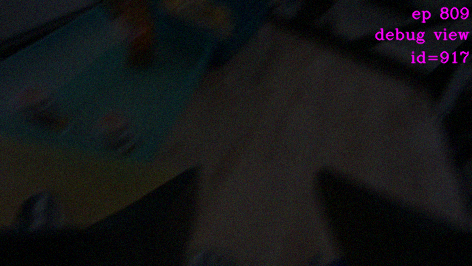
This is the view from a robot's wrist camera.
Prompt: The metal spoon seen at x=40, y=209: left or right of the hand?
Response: Left.

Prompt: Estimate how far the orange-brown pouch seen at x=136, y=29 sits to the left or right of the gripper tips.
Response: Left 16.5 cm.

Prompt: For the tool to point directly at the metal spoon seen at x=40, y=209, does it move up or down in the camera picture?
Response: Down.

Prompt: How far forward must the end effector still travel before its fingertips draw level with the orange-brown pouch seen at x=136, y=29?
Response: Approx. 29.2 cm.

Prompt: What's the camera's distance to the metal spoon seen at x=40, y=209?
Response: Approx. 21.2 cm.

